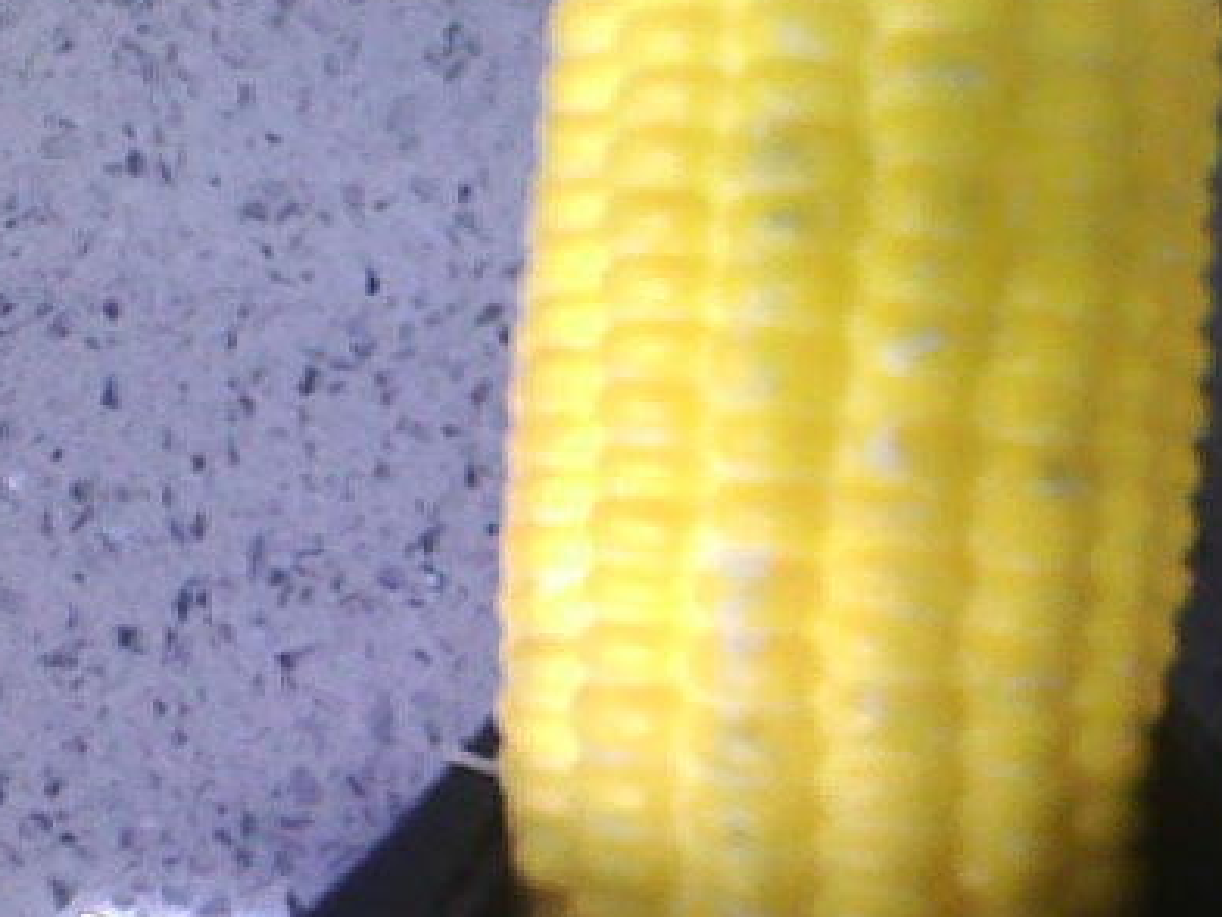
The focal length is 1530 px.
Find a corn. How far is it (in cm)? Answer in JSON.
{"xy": [865, 288], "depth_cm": 8.7}
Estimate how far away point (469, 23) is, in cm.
14.7
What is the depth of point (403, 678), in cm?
13.8
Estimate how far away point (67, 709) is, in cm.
14.1
